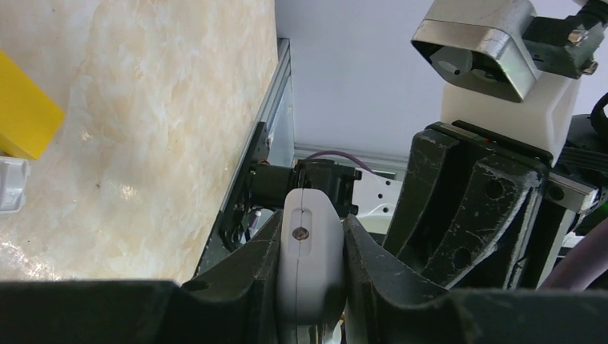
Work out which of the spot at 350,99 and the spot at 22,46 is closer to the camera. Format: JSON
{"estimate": "spot at 22,46"}
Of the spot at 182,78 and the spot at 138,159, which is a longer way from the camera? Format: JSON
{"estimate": "spot at 182,78"}
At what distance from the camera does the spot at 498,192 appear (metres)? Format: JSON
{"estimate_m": 0.137}
